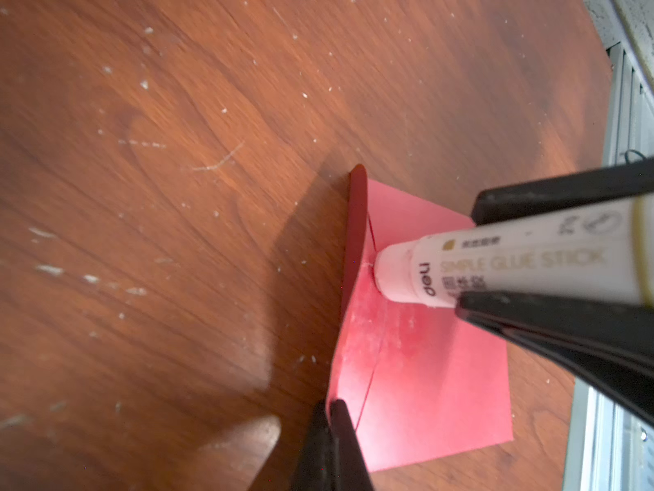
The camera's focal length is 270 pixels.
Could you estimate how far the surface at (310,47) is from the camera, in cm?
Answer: ~12.1 centimetres
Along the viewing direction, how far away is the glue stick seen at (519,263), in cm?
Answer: ~6.7 centimetres
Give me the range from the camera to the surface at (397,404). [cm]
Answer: ~11.1 centimetres
